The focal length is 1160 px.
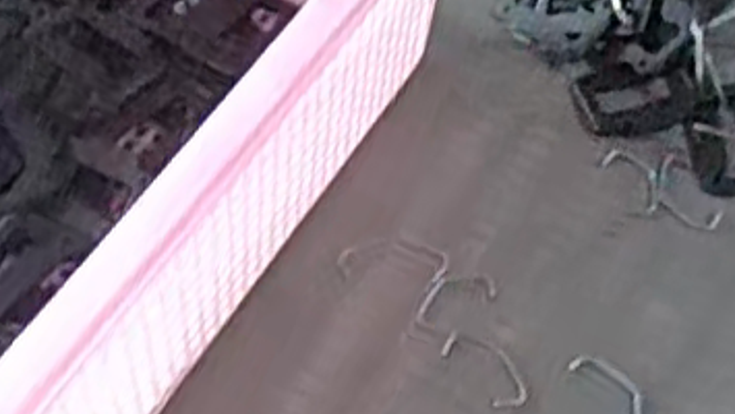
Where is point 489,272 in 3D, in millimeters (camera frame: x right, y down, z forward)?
(46, 24, 434)

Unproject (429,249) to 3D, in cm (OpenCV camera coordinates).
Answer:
(2.4, 1.6, 44.0)

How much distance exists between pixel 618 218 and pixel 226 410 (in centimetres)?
16.5

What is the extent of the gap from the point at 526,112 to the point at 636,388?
0.131 m

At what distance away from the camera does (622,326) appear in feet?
1.367

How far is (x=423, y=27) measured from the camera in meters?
0.474

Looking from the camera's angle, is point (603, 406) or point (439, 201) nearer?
point (603, 406)

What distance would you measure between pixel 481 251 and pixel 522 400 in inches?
2.52

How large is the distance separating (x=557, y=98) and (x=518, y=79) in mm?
19

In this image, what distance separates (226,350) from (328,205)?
0.072 meters

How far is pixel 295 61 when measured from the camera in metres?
0.329

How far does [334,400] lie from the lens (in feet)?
1.323

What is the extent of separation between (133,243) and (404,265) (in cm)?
16.3

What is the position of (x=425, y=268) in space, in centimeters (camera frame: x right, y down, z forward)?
(2.2, 2.3, 43.5)

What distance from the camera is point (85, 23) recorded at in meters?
0.505

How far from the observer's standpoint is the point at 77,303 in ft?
0.917

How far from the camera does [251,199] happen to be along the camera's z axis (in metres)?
0.387

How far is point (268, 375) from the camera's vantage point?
1.343 ft

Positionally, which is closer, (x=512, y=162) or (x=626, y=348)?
(x=626, y=348)

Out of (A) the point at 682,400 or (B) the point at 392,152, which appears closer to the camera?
(A) the point at 682,400

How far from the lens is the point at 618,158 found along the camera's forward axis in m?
0.460
